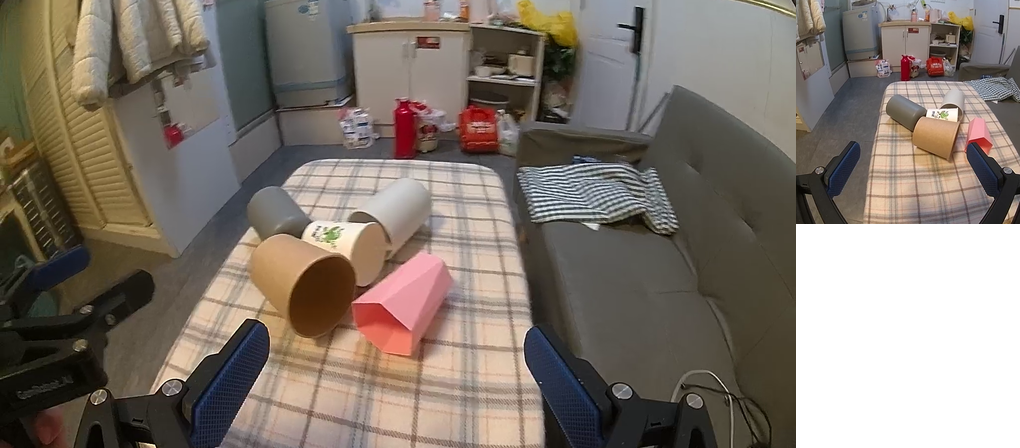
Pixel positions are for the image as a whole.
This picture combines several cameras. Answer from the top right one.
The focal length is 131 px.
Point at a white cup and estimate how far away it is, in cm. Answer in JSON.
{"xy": [942, 114], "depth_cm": 32.0}
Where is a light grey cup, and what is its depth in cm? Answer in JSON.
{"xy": [953, 100], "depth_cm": 36.1}
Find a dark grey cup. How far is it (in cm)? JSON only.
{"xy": [905, 112], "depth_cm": 32.7}
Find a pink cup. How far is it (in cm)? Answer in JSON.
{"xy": [978, 133], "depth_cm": 26.7}
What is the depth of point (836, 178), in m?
0.06
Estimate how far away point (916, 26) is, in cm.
161.7
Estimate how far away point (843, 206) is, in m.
0.51
